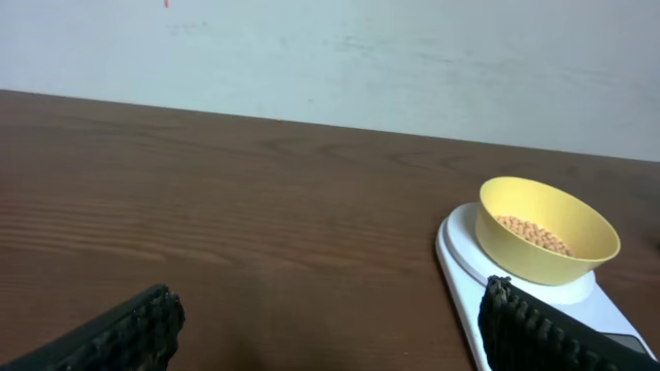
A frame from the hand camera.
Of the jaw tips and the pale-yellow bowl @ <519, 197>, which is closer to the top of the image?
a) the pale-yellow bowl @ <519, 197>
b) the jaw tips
a
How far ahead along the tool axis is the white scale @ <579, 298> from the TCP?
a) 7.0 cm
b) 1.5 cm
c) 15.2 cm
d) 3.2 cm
c
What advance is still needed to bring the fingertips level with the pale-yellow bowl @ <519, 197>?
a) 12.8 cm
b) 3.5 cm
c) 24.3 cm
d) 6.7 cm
c
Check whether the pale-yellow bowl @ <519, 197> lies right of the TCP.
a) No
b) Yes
b
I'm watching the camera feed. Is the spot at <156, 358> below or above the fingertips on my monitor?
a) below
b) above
a
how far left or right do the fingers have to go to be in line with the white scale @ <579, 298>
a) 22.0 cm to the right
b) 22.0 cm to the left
a
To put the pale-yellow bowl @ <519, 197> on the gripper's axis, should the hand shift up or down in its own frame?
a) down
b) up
a
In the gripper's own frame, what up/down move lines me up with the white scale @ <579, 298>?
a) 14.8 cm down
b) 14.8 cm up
a
